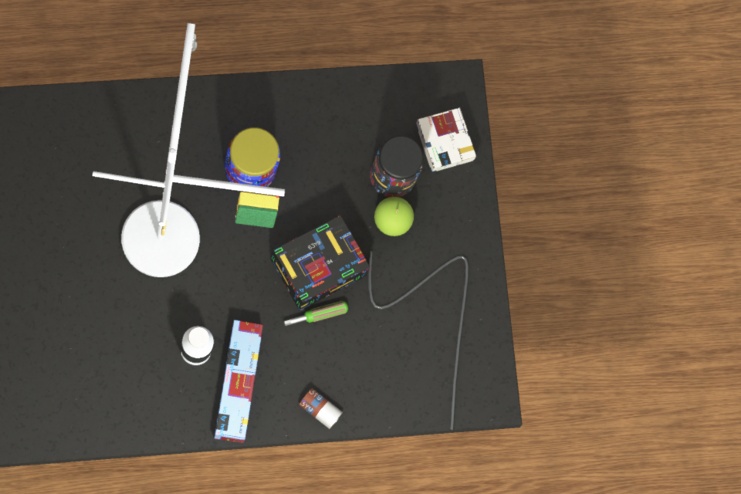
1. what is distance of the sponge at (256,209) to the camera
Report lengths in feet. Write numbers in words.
Thirteen feet
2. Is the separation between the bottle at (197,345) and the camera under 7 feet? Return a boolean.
False
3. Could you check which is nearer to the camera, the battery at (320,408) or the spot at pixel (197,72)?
The battery at (320,408)
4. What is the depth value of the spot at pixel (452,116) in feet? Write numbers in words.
Fourteen feet
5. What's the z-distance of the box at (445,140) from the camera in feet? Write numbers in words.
Fourteen feet
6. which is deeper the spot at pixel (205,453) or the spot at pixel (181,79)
The spot at pixel (205,453)
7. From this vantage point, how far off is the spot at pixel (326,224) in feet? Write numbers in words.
Fourteen feet
